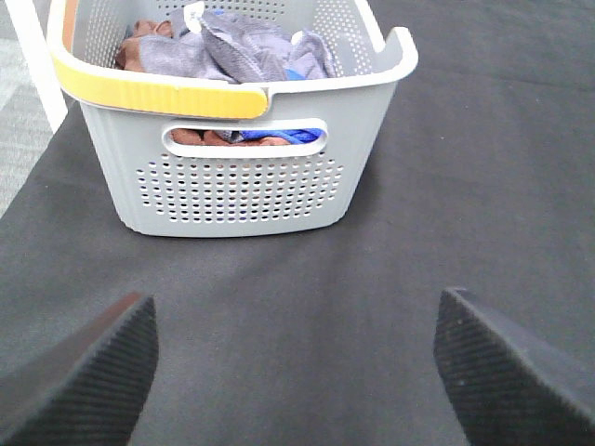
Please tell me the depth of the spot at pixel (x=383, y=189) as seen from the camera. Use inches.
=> 20 in
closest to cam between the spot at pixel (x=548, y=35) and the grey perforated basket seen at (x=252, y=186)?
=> the grey perforated basket seen at (x=252, y=186)
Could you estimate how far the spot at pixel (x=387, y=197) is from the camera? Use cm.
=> 51 cm
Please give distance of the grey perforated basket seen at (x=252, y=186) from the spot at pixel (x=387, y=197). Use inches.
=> 7 in
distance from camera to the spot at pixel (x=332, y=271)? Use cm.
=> 44 cm
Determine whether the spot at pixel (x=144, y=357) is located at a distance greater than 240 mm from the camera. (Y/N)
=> N
